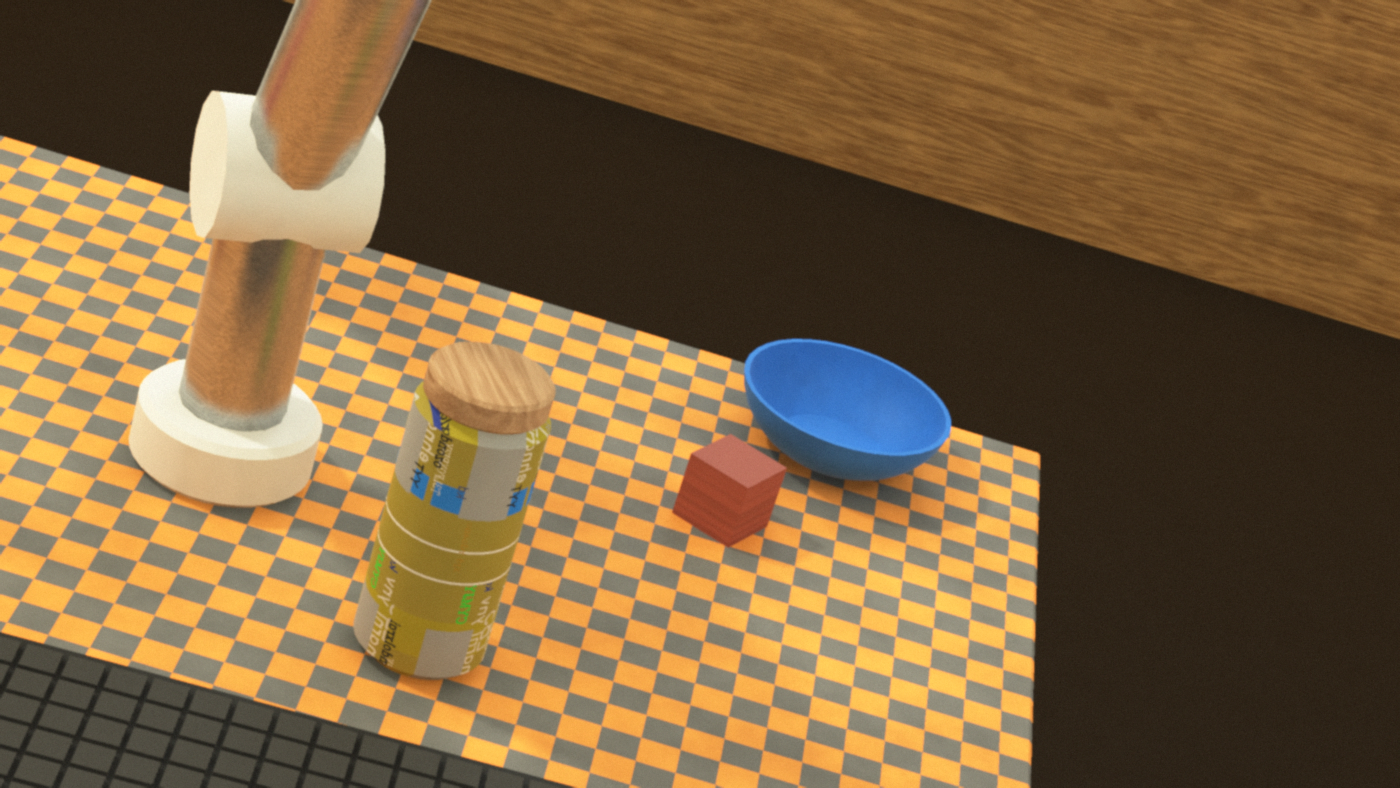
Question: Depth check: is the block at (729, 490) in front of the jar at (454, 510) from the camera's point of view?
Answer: No

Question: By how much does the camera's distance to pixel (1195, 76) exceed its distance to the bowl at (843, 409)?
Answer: ~2.51 m

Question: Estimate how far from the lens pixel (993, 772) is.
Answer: ~1.46 m

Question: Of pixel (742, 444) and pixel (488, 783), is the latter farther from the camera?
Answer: No

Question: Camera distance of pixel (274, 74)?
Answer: ~1.36 m

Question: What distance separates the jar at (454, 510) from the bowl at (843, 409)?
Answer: ~0.43 m

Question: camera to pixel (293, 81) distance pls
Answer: ~1.35 m

